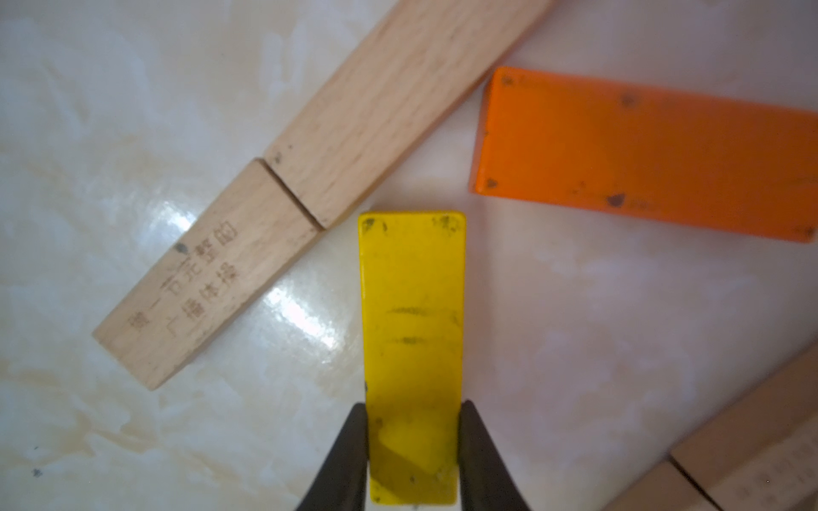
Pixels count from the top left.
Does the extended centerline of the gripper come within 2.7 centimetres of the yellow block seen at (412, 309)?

No

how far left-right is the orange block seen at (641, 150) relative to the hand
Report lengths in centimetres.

Right: 5.8 centimetres

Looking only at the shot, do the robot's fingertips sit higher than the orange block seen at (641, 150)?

No

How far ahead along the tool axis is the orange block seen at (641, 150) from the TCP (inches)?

0.5 inches

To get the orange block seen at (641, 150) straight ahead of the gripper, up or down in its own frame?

Up

